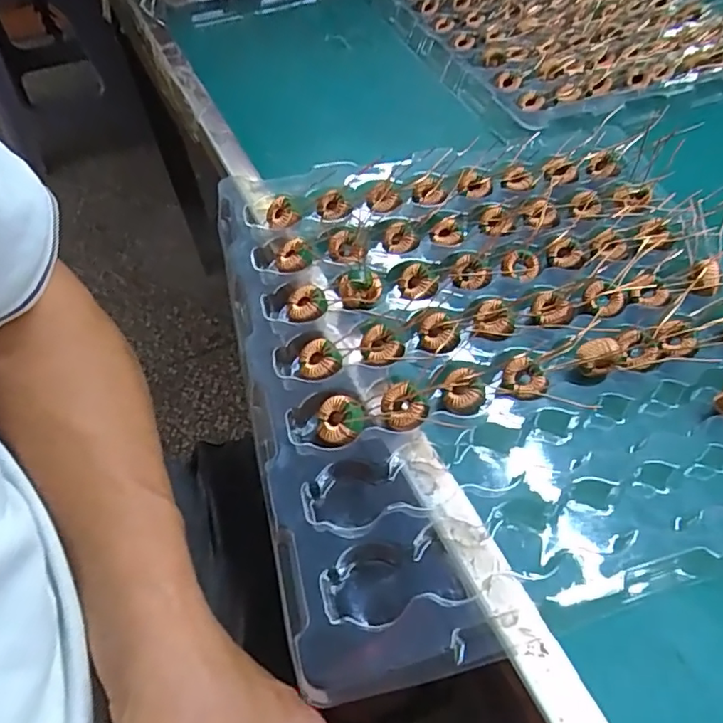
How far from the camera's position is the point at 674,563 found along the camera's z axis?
230mm

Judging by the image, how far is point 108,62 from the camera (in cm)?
141.0

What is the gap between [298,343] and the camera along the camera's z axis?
0.977ft

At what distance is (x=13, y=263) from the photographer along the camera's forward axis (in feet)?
0.927

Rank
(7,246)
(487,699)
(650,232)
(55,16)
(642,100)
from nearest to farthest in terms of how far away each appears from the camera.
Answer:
(7,246) < (650,232) < (642,100) < (487,699) < (55,16)

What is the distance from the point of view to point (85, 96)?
4.913 feet

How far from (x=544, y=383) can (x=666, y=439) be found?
6.2 centimetres

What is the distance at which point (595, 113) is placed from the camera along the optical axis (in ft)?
1.336

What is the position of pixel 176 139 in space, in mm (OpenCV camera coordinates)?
(-344, -418, 1059)

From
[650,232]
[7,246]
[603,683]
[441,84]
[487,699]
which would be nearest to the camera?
[603,683]

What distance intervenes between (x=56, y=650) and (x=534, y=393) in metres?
0.250

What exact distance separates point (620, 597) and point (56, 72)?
177.5 cm

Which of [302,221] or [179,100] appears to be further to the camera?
[179,100]

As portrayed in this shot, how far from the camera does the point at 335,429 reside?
260 millimetres

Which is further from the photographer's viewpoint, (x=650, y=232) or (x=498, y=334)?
(x=650, y=232)

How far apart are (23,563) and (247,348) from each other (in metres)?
0.136

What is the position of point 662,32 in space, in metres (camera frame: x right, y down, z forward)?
(0.269, -0.295, 0.473)

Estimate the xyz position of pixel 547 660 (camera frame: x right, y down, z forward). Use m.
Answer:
(0.072, 0.115, 0.217)

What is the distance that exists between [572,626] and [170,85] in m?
0.480

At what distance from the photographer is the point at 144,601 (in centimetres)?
25.8

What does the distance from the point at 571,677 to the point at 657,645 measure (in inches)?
1.55

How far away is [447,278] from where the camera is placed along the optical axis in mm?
314

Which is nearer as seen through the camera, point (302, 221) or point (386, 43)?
point (302, 221)
